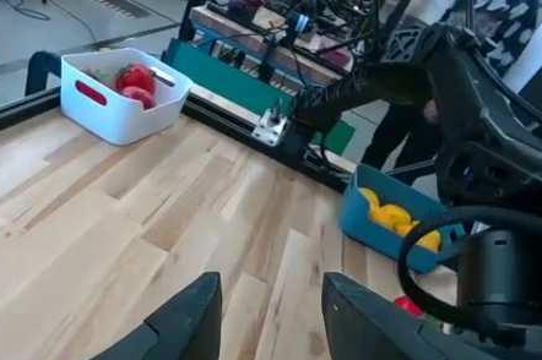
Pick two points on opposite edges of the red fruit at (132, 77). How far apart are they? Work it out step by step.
Actual size ≈ 6.7 cm
Edge pixels: (117, 76), (155, 81)
Apparent size = √((155 − 117)² + (81 − 76)²) = 38 px
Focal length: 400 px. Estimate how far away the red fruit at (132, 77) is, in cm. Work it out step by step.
Distance from the camera = focal length × actual size / apparent size = 400 × 6.7 / 38 = 70.5 cm
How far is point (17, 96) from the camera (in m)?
2.296
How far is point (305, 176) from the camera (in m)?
0.767
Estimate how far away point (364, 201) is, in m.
0.609
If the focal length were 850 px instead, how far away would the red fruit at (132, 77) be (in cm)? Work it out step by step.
Distance from the camera = focal length × actual size / apparent size = 850 × 6.7 / 38 = 149.9 cm
